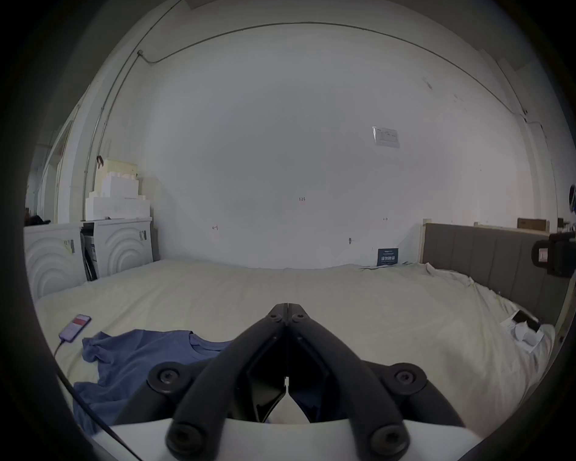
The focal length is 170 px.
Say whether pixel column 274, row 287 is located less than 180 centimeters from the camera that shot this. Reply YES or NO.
YES.
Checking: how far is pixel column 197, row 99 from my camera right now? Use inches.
45.4 inches.
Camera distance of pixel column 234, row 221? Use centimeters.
121.0 centimeters.
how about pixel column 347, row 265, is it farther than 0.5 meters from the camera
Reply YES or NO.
YES.
